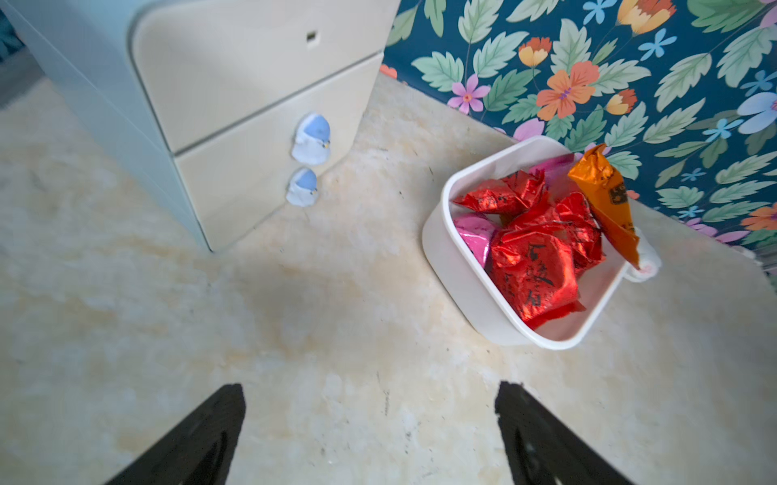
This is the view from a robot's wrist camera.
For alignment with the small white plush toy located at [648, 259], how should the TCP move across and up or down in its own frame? It's 342 mm to the right and 83 mm down in the gripper's frame.
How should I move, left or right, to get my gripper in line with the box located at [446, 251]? The answer is right.
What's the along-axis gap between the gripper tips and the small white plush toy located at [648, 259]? Estimated 233 mm.
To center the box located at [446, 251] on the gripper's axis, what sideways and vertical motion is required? To center the box located at [446, 251] on the tool axis, the gripper moves 61 mm to the right and 27 mm down.
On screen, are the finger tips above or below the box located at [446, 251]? The finger tips appear below the box located at [446, 251] in the image.
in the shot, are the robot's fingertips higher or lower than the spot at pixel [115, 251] The robot's fingertips are lower in the shot.
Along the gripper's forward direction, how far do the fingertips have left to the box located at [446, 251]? Looks like 149 mm.
